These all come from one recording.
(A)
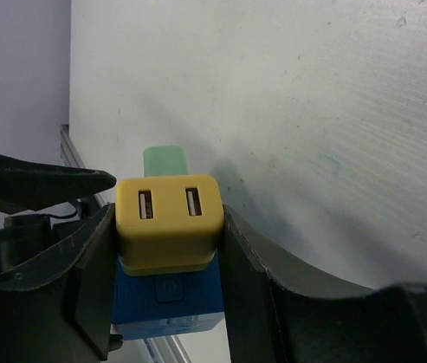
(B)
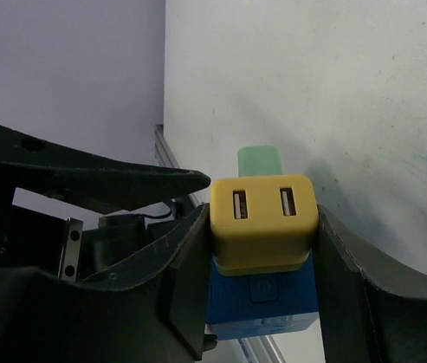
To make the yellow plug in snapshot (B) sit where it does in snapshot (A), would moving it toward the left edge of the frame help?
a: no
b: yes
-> b
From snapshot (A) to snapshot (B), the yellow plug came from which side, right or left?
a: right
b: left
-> b
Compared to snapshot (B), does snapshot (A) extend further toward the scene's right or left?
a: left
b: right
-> b
